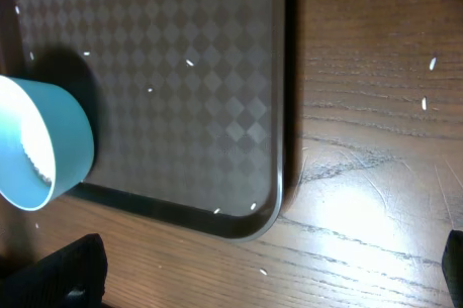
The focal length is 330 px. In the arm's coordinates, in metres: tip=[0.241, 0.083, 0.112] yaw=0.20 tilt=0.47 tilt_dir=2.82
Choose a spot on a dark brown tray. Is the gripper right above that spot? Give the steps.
Dark brown tray: at (153, 34)
Going straight down, the gripper lands at: (358, 158)
Gap right in the image ≈ -0.158 m
Gap up in the image ≈ 0.082 m
Image right, in the arm's axes = (cos(yaw), sin(yaw)) = (cos(0.20), sin(0.20)) = (0.980, 0.199)
Image up, in the arm's axes = (-sin(yaw), cos(yaw)) = (-0.199, 0.980)
Move = gap right * image right + gap up * image up = -0.158 * (0.980, 0.199) + 0.082 * (-0.199, 0.980) = (-0.171, 0.049) m
New position = tip + move = (0.241, 0.083) + (-0.171, 0.049) = (0.070, 0.132) m
Distance to move = sqrt((-0.171)^2 + 0.049^2) = 0.178 m
Lined up (within 0.02 m)? 0.178 >= 0.02, so no
